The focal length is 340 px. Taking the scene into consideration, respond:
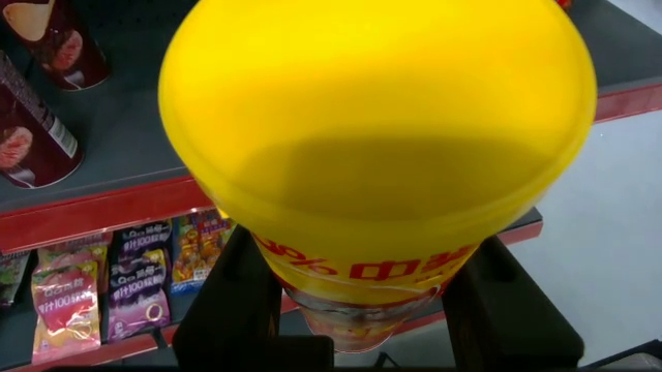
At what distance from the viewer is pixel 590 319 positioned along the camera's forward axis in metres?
1.195

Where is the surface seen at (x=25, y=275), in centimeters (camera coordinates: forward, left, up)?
(69.6, 63.2, -16.7)

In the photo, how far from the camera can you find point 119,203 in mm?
317

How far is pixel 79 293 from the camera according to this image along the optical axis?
64.2 centimetres

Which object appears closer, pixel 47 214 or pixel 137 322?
pixel 47 214

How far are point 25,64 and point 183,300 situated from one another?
0.454m

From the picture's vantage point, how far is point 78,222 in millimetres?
316

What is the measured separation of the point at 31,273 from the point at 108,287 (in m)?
0.179

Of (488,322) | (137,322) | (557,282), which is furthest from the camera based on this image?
(557,282)

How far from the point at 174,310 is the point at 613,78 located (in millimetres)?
798

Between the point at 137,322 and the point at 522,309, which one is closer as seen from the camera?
the point at 522,309

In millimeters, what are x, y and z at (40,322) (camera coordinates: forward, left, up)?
(630, 543, -240)

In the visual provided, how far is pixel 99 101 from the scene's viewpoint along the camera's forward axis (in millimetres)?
390

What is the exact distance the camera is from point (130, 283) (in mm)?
673

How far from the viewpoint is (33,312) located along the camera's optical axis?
25.83 inches

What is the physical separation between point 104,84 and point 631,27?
0.753m

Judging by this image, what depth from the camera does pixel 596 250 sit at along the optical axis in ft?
4.283

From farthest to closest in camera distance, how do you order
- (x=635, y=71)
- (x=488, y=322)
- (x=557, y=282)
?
(x=557, y=282) > (x=635, y=71) > (x=488, y=322)

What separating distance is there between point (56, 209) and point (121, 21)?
12.31 inches

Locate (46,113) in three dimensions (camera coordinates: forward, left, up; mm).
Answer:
(297, 253, 72)

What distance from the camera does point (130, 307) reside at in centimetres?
64.5

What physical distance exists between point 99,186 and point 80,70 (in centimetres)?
17.1

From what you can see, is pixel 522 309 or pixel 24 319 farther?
pixel 24 319
